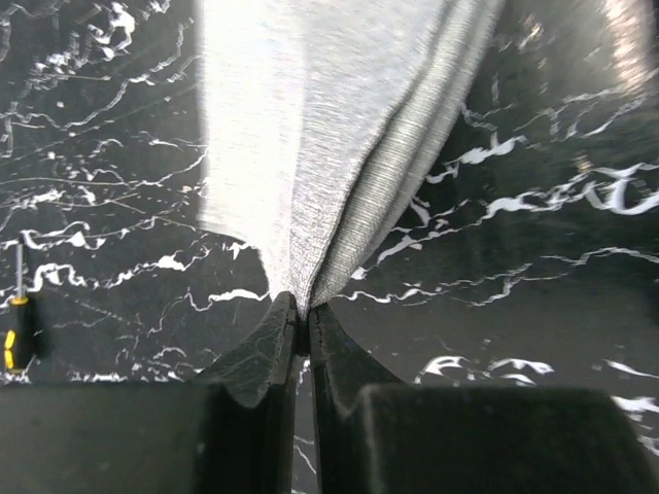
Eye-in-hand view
In camera coordinates, the spot at x=217, y=294 has a depth of 14.3 inches.
In this image, the depth of the spot at x=270, y=400 is roughly 2.4 inches.
The spot at x=410, y=216 sits 11.4 inches from the camera.
The estimated depth of the spot at x=479, y=341 from the camera is 11.6 inches.
Measured point to point, the spot at x=427, y=224 and the spot at x=622, y=279 are 4.4 inches apart.
